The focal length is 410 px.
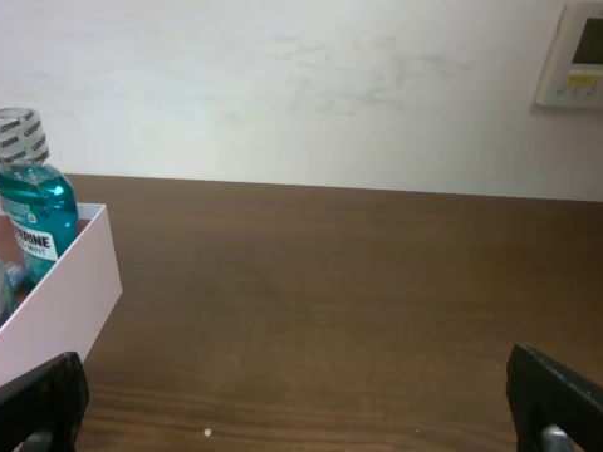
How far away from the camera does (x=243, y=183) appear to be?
0.618 meters

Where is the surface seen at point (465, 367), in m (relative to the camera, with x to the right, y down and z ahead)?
(0.131, 0.113, 0.331)

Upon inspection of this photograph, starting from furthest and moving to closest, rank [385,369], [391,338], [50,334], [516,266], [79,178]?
[79,178]
[516,266]
[391,338]
[385,369]
[50,334]

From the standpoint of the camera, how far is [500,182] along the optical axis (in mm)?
629

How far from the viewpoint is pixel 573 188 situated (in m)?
0.634

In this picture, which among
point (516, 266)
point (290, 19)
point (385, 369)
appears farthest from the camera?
point (290, 19)

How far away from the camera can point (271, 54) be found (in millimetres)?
536

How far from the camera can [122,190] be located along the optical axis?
57.0cm

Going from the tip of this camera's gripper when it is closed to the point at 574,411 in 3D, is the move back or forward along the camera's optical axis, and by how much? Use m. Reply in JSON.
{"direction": "back", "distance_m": 0.024}

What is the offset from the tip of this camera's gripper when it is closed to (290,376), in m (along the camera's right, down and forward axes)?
(-0.003, 0.080, 0.217)

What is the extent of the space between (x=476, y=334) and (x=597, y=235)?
0.302 meters

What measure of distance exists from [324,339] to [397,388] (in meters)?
0.070

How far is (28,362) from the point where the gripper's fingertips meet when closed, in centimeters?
21.2

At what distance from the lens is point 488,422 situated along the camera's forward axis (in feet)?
0.949

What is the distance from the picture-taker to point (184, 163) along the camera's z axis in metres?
0.616

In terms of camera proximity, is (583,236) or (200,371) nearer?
(200,371)

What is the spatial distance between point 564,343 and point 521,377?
1.116 ft

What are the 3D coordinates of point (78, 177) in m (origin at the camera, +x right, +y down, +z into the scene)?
(-0.339, -0.074, 0.601)

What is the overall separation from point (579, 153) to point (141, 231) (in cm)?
61.7

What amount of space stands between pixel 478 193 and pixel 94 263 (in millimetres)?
545

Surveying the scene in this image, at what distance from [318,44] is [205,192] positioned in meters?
0.253

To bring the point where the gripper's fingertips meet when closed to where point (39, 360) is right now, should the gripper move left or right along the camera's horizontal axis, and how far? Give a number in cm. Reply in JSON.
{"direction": "left", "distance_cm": 15.7}

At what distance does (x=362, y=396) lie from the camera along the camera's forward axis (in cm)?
30.1

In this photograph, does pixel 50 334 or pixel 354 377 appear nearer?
pixel 50 334

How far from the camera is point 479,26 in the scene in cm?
52.1

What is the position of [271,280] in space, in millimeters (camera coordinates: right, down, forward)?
(-30, 55, 412)
